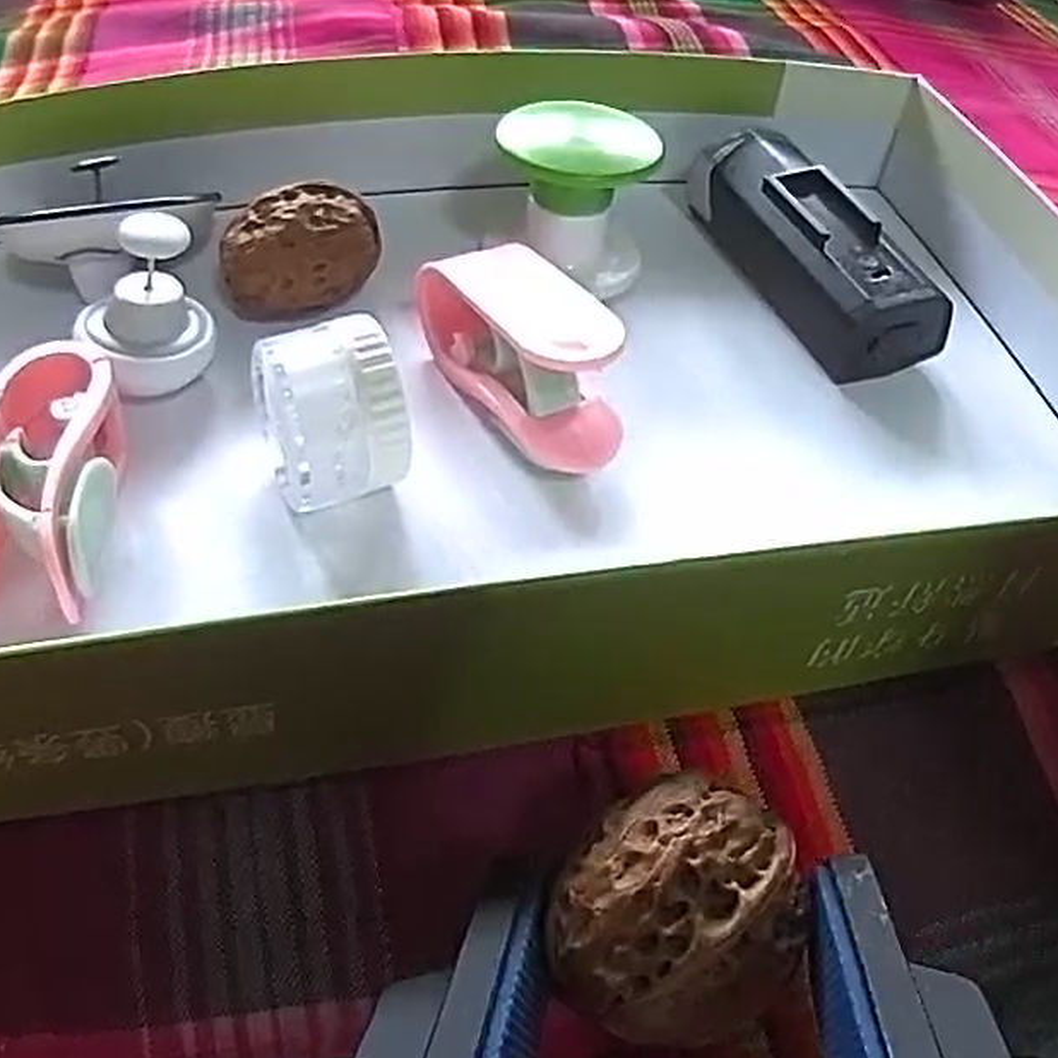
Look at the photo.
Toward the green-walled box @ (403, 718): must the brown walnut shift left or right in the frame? Left
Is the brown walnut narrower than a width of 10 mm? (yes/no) No
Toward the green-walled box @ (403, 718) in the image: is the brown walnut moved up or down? Up
